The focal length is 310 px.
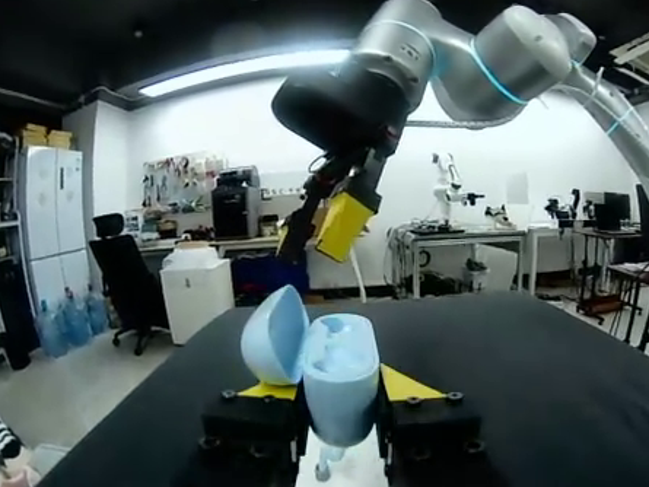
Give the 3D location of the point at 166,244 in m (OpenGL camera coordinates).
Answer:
(-1.510, 0.002, -2.675)

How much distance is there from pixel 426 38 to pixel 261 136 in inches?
120.07

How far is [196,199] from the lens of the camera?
3.158 m

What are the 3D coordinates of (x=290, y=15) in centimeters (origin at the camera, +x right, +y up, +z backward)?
(-36.4, 219.0, -235.0)

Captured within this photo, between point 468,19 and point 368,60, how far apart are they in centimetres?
301.3

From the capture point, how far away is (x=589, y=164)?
2.629 metres

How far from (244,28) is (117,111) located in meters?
1.988

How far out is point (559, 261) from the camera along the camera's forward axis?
110.95 inches

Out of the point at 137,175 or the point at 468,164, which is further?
the point at 137,175

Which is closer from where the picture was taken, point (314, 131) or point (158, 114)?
point (314, 131)

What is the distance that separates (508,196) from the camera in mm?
2592

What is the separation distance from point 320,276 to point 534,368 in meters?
2.863

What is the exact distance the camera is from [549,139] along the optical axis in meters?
2.687

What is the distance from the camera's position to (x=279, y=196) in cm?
305.0

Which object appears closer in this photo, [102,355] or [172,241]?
[102,355]

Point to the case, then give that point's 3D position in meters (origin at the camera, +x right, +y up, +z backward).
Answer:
[339, 368], at (0.004, -0.035, -0.082)

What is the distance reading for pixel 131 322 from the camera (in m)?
2.201

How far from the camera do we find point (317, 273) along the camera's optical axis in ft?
10.296
